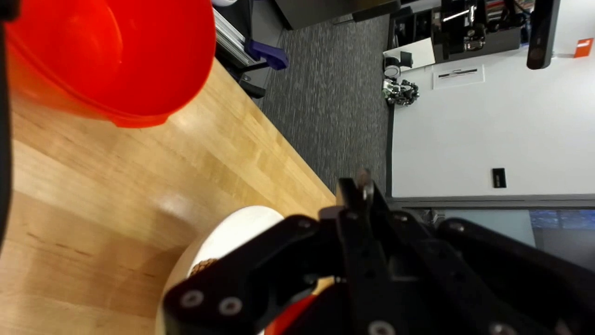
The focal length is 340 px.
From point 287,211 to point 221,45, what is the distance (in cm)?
28.3

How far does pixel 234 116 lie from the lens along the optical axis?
38.5 cm

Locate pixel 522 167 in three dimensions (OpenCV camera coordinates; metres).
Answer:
(2.522, -0.001, 3.829)

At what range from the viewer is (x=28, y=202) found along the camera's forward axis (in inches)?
8.13

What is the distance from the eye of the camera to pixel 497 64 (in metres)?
4.350

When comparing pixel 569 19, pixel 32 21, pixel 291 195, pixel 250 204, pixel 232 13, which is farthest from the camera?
pixel 569 19

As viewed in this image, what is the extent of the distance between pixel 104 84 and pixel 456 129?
465.4cm

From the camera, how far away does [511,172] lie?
3877 mm

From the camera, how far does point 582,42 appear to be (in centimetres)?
382.4

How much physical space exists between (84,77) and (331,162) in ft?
9.307

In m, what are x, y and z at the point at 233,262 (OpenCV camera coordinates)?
(-0.019, 0.028, 0.099)

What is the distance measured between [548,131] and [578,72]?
761 millimetres

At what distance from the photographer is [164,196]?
0.294 meters

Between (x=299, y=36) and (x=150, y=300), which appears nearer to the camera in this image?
(x=150, y=300)

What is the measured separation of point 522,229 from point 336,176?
225.0 centimetres

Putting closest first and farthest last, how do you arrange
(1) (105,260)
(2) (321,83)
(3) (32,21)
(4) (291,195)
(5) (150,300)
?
1. (3) (32,21)
2. (1) (105,260)
3. (5) (150,300)
4. (4) (291,195)
5. (2) (321,83)

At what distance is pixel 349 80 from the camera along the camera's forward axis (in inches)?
140.39

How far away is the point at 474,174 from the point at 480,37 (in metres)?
3.898

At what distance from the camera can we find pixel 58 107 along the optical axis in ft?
0.621

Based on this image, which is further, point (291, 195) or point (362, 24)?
point (362, 24)

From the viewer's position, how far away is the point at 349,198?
0.145 metres

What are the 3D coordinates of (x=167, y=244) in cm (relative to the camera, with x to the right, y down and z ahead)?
(-11.2, 6.6, 29.2)

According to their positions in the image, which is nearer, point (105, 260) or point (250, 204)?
point (105, 260)
